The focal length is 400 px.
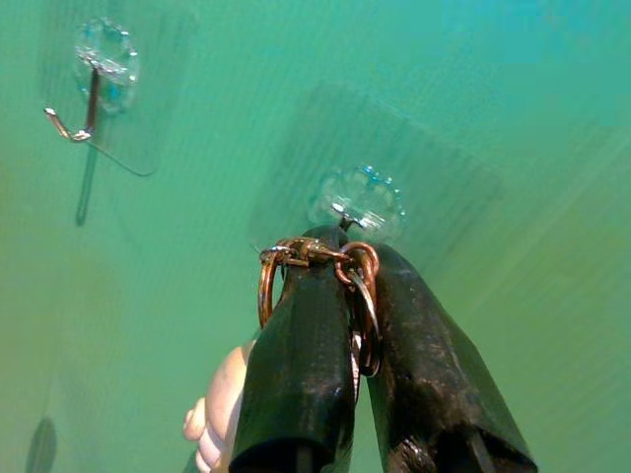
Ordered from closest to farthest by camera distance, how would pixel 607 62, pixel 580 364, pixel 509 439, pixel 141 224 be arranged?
pixel 509 439, pixel 607 62, pixel 580 364, pixel 141 224

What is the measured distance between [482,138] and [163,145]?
0.113 m

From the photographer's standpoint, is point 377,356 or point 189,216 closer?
point 377,356

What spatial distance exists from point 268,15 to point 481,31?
0.060 m

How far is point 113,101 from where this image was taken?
15.6cm

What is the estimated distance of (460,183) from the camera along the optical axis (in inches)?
4.10

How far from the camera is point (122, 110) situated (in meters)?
0.155

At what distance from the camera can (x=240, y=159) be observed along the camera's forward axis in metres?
0.136

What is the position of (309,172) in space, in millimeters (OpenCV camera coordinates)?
(-1, -18, 124)

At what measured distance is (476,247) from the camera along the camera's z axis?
0.107 metres

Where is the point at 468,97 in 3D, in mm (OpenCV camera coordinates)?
(39, -33, 98)

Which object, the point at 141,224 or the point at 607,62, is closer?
the point at 607,62

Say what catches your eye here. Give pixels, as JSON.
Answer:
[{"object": "copper key ring", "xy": [268, 286]}]

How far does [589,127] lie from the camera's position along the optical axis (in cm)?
8.9

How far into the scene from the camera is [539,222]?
99 mm

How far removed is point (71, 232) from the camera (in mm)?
196

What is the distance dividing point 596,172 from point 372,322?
64 mm
